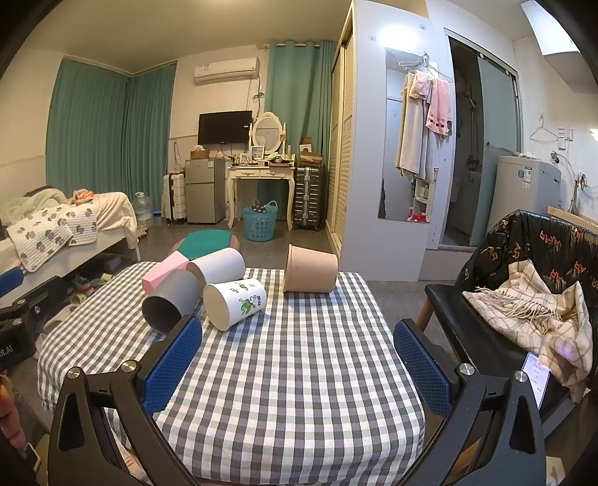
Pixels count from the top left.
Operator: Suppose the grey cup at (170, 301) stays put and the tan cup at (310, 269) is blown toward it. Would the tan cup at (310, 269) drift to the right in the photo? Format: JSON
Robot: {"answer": "no"}
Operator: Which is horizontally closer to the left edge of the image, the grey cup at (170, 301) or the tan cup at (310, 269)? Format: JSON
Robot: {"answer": "the grey cup"}
